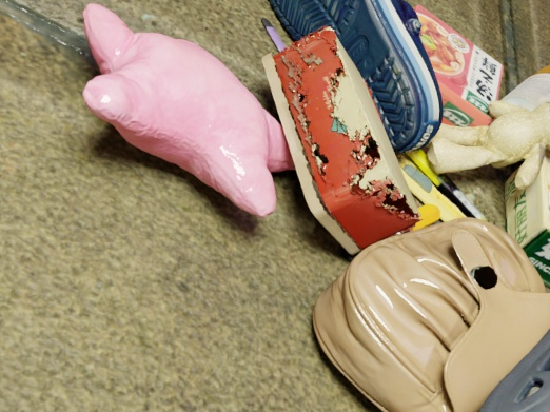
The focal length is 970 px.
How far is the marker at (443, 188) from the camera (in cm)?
88.4
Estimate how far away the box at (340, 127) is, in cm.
75.1
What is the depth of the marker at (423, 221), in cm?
80.0
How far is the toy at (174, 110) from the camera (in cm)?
70.4
